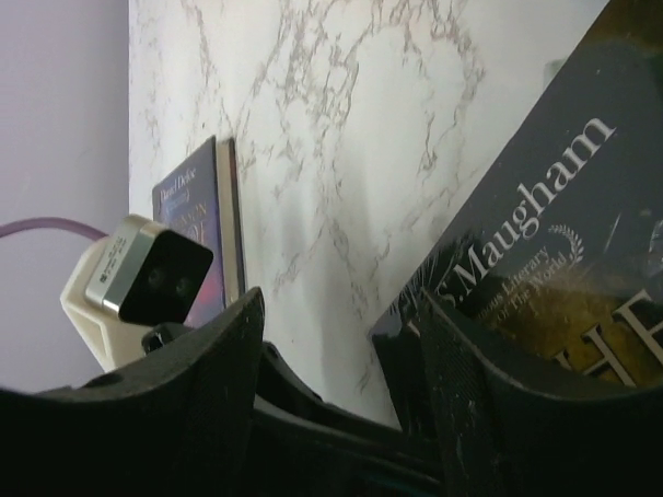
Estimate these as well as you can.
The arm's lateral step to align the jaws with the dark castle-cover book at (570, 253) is 5.9cm right.
